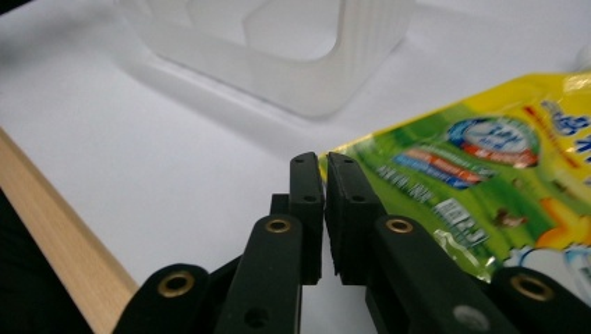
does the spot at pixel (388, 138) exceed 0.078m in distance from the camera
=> Yes
